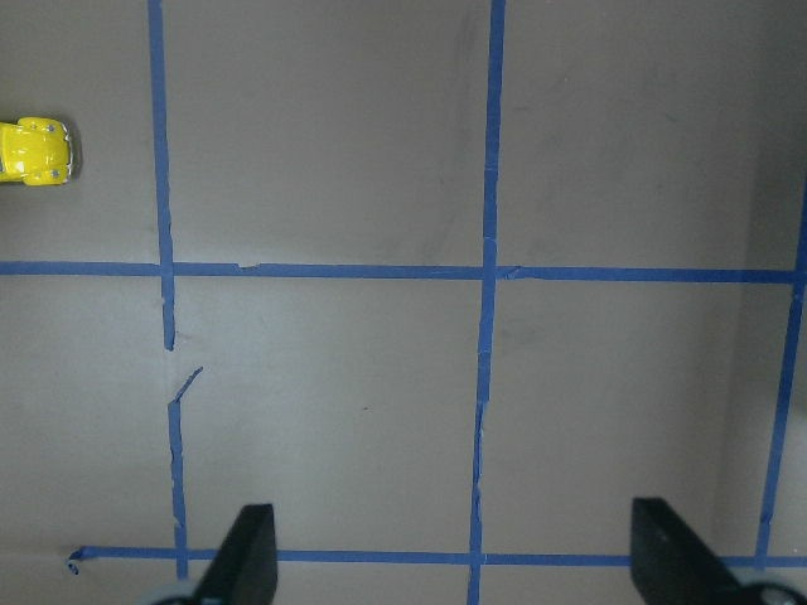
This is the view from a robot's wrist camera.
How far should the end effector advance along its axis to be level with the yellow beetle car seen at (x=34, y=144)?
26.7 centimetres.
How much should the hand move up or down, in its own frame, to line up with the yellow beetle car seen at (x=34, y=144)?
Up 14.0 centimetres.
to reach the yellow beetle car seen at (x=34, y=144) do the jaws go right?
No.
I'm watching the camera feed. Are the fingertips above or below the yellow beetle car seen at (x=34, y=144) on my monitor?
Below.
